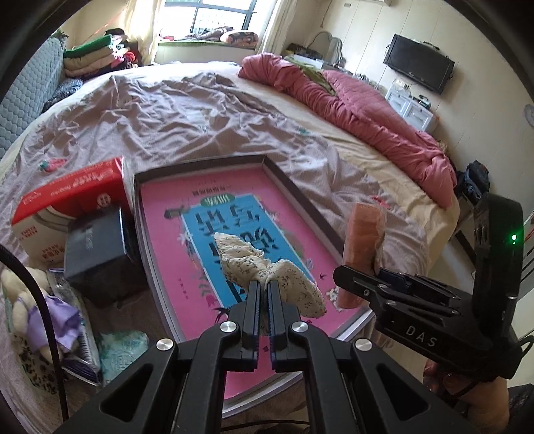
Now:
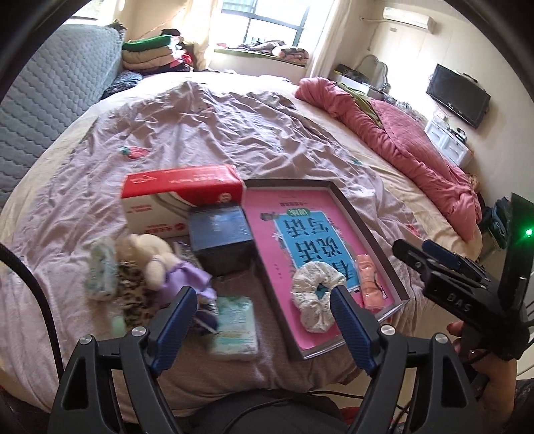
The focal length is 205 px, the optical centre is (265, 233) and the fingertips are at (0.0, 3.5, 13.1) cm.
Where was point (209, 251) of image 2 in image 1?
[84, 276]
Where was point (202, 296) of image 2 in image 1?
[59, 344]
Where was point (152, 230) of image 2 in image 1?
[47, 254]
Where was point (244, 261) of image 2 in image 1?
[132, 281]
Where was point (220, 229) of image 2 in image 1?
[93, 245]
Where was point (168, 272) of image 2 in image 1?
[29, 314]
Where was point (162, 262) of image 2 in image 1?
[24, 302]
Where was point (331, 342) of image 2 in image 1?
[266, 382]
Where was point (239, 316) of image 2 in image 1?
[126, 361]
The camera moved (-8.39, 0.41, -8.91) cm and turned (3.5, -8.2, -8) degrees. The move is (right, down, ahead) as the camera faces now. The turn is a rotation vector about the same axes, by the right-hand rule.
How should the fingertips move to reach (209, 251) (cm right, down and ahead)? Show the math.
Same point in image 1: (84, 276)
Lens distortion: too large to triangulate
Depth by eye ≈ 23.5 cm
Right of the camera ≈ -6.6 cm
Down from the camera ≈ 2.1 cm
From the fingertips = (right, down, depth) - fingertips = (-6.6, 2.1, 23.5) - (0.0, 3.5, 13.1) = (-6.6, -1.4, 10.4) cm
Between the fingers? no
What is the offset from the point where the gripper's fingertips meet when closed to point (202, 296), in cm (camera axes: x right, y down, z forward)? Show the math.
Same point in image 1: (59, 344)
Lens distortion: too large to triangulate
Depth by eye ≈ 17.5 cm
Right of the camera ≈ -5.7 cm
Down from the camera ≈ 5.8 cm
From the fingertips = (right, down, depth) - fingertips = (-5.7, 5.8, 17.5) - (0.0, 3.5, 13.1) = (-5.7, 2.3, 4.4) cm
Between the fingers? no
